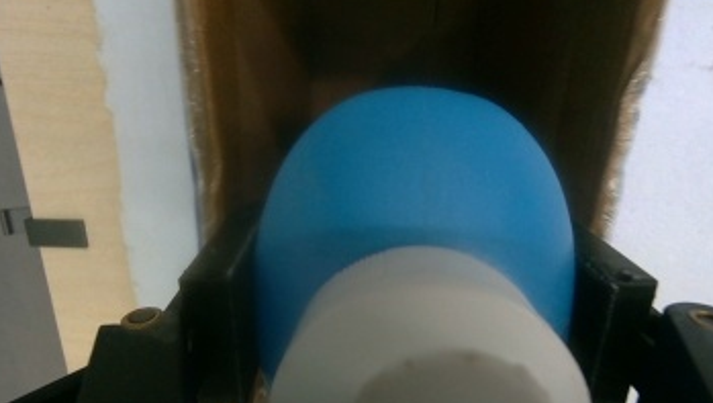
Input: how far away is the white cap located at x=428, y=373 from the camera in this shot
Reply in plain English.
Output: Close to 1.9in.
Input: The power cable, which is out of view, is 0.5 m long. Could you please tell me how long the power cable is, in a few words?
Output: 0.5 m long
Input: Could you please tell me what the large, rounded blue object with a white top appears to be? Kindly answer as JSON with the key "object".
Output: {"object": "bottle"}
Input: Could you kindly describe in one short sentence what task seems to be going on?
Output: The gripper seems to be placing a bottle into a box or lifting it out.
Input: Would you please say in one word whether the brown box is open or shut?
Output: Open
